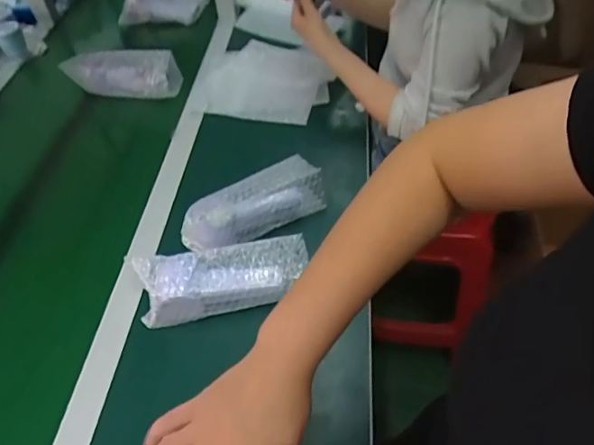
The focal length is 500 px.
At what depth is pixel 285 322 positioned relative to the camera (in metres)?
0.365

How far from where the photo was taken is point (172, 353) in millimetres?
600

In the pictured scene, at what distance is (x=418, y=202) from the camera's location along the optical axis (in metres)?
0.363

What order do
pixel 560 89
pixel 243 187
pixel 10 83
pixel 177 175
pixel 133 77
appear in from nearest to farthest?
pixel 560 89 → pixel 243 187 → pixel 177 175 → pixel 133 77 → pixel 10 83

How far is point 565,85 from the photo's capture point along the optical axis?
0.305m

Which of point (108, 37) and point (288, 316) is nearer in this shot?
point (288, 316)

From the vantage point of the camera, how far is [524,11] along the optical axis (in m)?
0.707

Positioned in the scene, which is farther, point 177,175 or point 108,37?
point 108,37

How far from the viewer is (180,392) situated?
22.94 inches

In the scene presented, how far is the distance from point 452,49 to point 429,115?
101 mm

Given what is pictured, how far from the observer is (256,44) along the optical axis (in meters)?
1.043

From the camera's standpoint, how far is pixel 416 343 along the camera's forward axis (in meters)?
1.261

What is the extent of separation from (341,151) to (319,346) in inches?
24.02

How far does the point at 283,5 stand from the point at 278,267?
0.713 m

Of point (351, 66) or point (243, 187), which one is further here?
point (351, 66)

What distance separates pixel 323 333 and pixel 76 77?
33.12 inches

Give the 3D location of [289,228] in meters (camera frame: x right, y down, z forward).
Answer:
(-0.010, 0.008, 0.726)

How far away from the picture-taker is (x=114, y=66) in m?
0.970

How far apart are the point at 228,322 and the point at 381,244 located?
303 mm

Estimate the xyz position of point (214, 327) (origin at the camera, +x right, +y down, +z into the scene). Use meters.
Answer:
(-0.100, 0.128, 0.617)

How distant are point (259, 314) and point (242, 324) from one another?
24 mm

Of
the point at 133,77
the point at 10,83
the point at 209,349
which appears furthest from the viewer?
the point at 10,83

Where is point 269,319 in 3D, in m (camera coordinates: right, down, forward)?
(-0.020, 0.070, 0.365)
